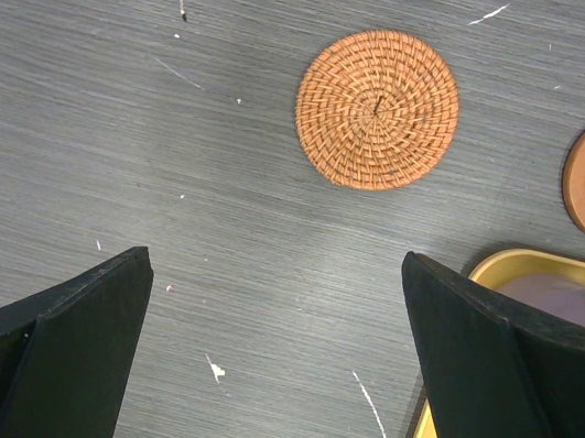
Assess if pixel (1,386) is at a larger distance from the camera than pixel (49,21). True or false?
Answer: False.
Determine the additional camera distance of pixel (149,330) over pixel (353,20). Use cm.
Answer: 4.4
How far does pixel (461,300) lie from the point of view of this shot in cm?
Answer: 10.4
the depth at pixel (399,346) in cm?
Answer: 30.0
